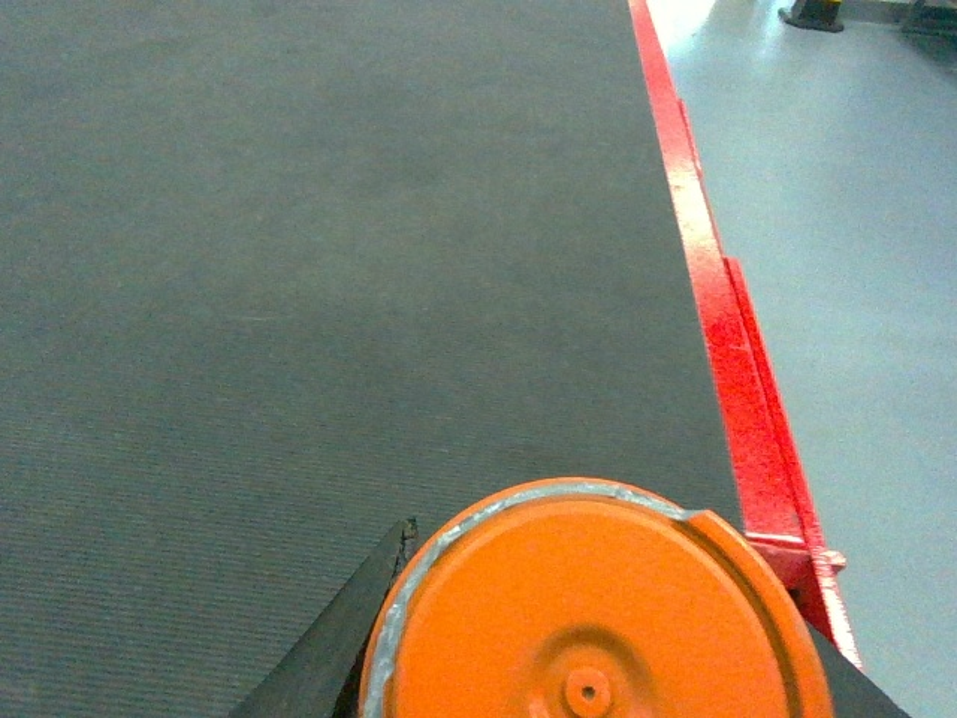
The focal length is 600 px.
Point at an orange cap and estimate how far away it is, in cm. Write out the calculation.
Position in the image: (597, 615)
Opposite edges: (386, 597), (790, 597)
Apparent size = 790 - 386 = 404 px
True size ≈ 4.5 cm
Distance = focal length · true size / apparent size = 600 · 4.5 / 404 = 6.7 cm
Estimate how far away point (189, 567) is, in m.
0.241
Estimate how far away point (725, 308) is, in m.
0.377
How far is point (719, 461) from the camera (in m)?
0.296
